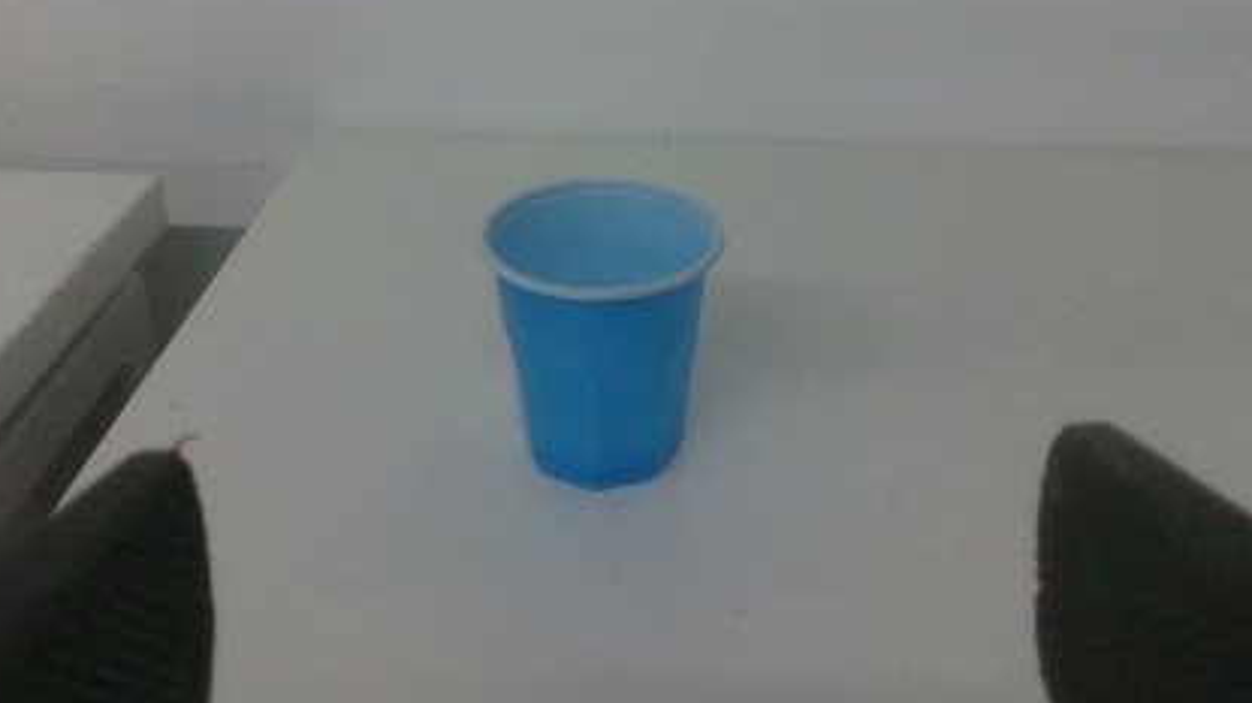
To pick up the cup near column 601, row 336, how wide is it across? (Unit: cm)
Around 5.6 centimetres.
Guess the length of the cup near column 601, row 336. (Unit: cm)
Around 9.3 centimetres.
